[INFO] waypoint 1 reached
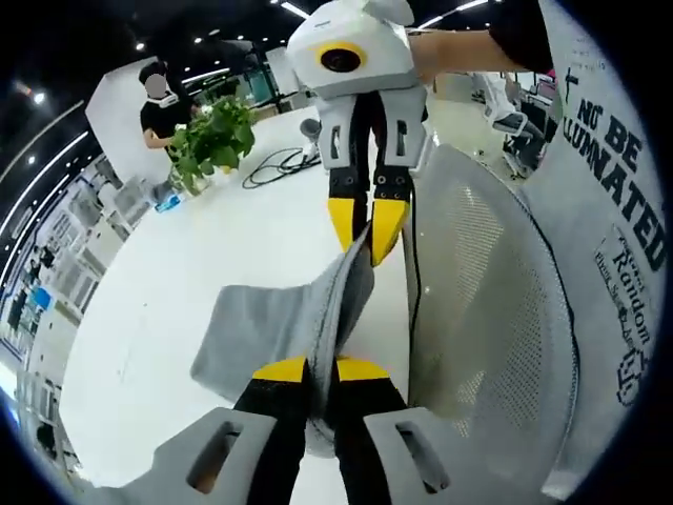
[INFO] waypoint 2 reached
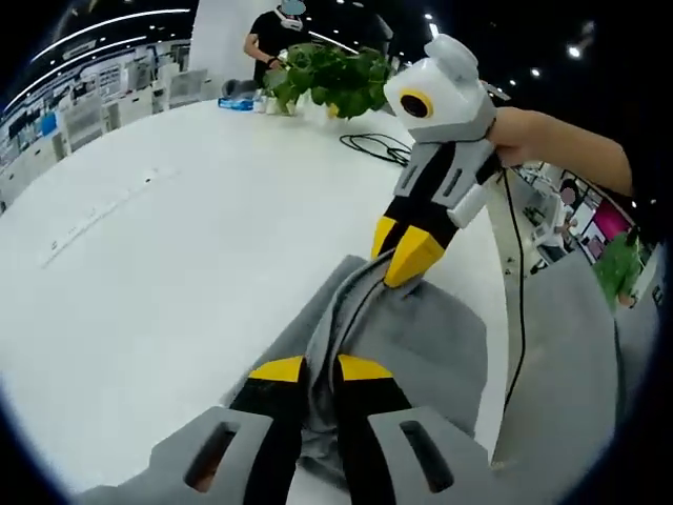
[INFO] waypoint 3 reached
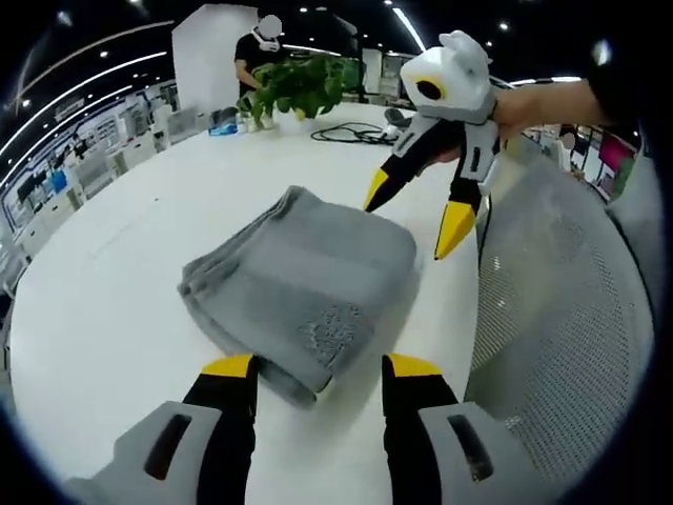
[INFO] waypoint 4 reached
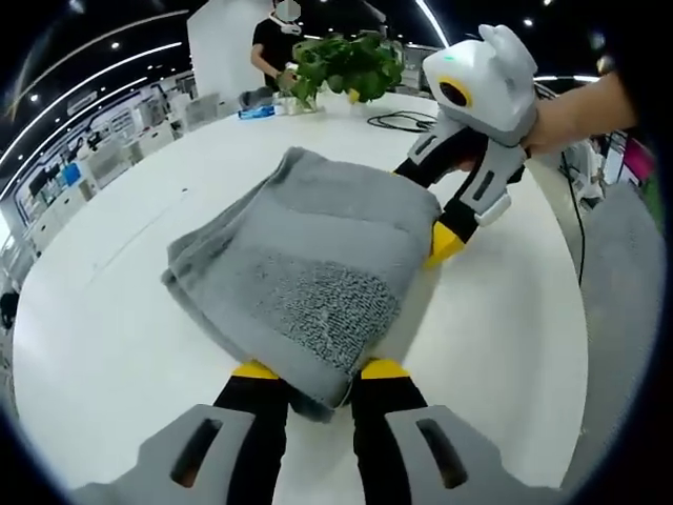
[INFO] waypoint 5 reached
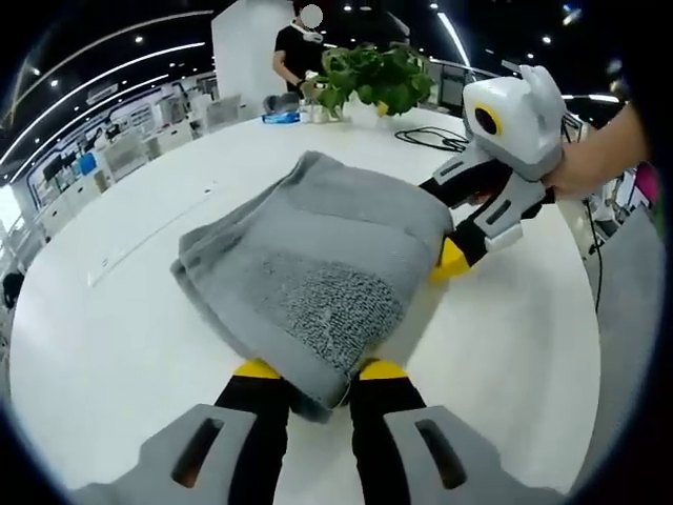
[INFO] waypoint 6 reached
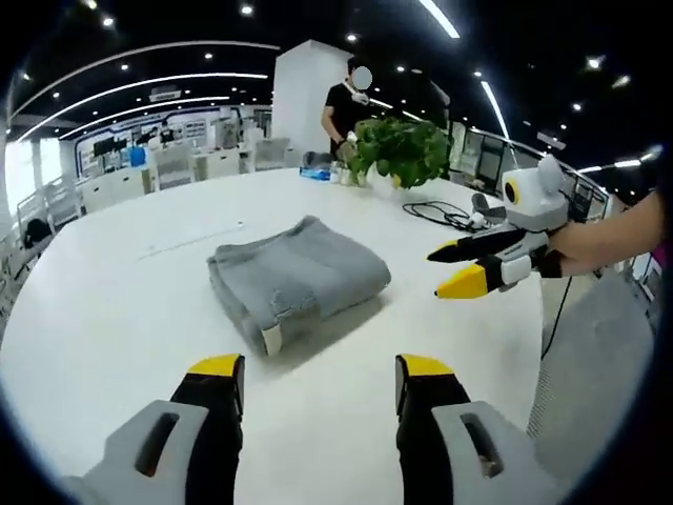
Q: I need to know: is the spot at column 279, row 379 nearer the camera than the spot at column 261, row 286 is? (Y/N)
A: Y
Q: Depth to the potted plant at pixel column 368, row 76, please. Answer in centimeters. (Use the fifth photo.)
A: 44.1 cm
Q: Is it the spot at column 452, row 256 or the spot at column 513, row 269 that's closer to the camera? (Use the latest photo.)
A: The spot at column 513, row 269
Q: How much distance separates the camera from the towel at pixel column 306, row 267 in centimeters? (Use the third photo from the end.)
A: 13.0 cm
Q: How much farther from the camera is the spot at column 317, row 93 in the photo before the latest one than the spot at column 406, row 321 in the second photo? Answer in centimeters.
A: 38.5 cm
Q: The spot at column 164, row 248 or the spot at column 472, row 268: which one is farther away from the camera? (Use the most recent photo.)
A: The spot at column 164, row 248
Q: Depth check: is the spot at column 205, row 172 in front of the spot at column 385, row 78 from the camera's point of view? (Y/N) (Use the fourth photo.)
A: Y
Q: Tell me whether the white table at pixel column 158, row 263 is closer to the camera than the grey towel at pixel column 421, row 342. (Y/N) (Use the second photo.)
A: N
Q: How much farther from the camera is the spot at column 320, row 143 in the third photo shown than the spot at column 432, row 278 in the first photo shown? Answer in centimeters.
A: 27.7 cm
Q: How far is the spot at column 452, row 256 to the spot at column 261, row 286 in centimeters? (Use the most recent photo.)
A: 22.8 cm
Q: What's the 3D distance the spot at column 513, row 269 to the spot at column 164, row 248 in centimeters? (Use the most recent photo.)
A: 52.2 cm
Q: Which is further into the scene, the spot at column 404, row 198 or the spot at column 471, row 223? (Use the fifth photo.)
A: The spot at column 404, row 198
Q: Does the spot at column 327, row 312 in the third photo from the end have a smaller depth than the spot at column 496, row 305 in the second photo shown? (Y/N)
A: Y
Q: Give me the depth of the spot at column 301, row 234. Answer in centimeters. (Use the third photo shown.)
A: 21.4 cm
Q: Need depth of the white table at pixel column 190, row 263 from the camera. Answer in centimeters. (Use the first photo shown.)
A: 47.3 cm
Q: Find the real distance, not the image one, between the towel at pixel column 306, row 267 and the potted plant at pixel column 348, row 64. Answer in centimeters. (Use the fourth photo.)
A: 59.7 cm
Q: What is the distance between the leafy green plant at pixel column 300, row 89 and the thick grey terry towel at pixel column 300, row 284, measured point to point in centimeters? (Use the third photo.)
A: 65.2 cm
